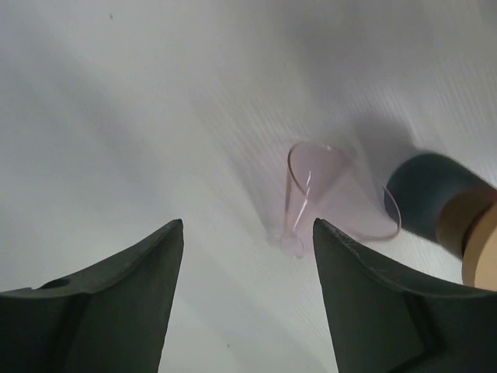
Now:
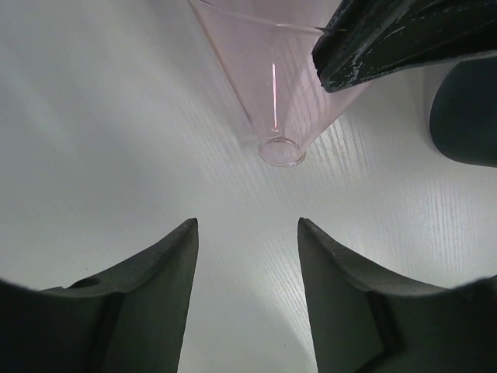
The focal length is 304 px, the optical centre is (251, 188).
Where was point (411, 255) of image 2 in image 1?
hidden
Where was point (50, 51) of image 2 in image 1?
[135, 217]
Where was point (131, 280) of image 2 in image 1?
on the gripper
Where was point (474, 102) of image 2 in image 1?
[404, 200]
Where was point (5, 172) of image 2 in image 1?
hidden
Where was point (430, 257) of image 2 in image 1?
hidden
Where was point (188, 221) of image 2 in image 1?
on the gripper
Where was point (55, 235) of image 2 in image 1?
hidden
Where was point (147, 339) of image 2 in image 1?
on the gripper
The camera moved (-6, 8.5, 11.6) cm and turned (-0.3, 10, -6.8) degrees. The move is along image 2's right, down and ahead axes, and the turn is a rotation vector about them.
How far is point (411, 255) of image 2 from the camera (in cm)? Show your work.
Match in image 1: hidden, so can't triangulate
Depth ≈ 29.6 cm
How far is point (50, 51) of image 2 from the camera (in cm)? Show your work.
Match in image 1: (135, 217)
Lens distortion: small
With the camera's turn undone = (135, 217) rotated by (0.3, -10, 6.8) degrees = (66, 199)
Disparity in y = 199 - 51 = 148 px
Pixels from centre = 199 - 188 = 11 px
Depth = (focal length · move down - pixels from centre · move ahead) / disparity = (304 · 8.5 - 11 · 11.6) / 148 = (2584 - 127.6) / 148 = 2456.4 / 148 = 16.6 cm
